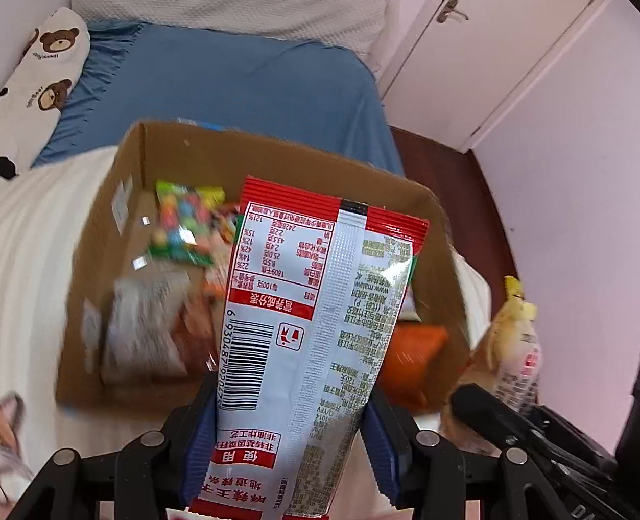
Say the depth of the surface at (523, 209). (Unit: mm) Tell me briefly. 1760 mm or so.
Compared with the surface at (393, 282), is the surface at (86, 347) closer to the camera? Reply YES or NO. NO
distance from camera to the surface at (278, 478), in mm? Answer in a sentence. The camera is 89 mm from the surface at (278, 478).
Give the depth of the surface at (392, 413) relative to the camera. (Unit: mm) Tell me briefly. 85 mm.
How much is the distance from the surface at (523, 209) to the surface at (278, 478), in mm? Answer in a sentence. They're about 2215 mm apart.
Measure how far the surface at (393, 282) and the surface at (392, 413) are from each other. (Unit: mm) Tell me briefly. Just about 40 mm.
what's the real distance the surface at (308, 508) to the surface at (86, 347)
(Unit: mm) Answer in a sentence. It comes to 189 mm.
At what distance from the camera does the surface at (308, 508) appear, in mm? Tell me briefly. Maybe 92 mm.
